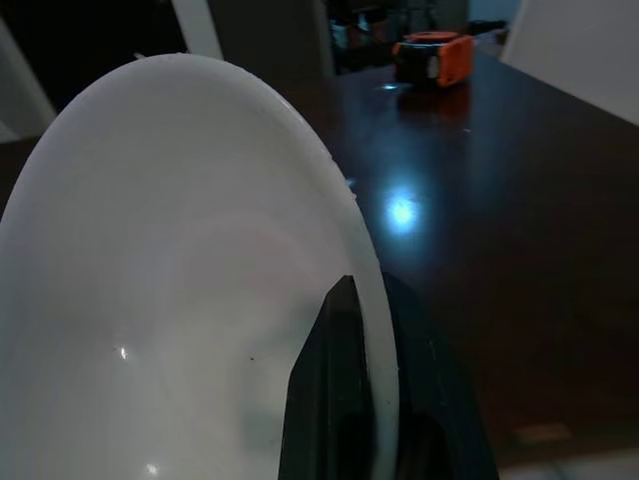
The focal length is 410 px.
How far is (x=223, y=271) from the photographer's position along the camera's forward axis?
0.130 meters

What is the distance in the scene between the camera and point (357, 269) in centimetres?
7.4

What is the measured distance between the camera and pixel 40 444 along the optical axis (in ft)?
0.407

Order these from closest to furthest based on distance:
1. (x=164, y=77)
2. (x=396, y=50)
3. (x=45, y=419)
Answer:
1. (x=164, y=77)
2. (x=45, y=419)
3. (x=396, y=50)

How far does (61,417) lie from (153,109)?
10.3 centimetres

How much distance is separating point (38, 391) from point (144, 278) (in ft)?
0.155

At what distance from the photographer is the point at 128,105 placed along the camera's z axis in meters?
0.103

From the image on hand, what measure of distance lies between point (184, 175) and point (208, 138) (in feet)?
0.065

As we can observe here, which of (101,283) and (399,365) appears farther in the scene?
(101,283)

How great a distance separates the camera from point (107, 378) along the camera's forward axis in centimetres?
13.9

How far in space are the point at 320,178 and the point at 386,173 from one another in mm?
349

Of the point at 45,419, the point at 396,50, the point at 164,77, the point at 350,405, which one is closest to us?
the point at 350,405

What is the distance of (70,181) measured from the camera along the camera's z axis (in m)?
0.122

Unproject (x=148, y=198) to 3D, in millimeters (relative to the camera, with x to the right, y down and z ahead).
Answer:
(-55, -12, 130)

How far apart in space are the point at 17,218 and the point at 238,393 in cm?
8.7

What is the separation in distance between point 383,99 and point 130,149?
1.719ft

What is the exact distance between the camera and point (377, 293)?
7.2cm

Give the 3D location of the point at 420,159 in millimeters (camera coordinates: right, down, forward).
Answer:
(106, -79, 423)

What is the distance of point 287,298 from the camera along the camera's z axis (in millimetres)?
121

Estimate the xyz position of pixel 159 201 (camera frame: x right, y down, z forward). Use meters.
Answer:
(-0.052, -0.011, 0.130)

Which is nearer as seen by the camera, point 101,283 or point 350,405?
point 350,405

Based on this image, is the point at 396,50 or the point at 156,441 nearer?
the point at 156,441

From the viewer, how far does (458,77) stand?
580 mm
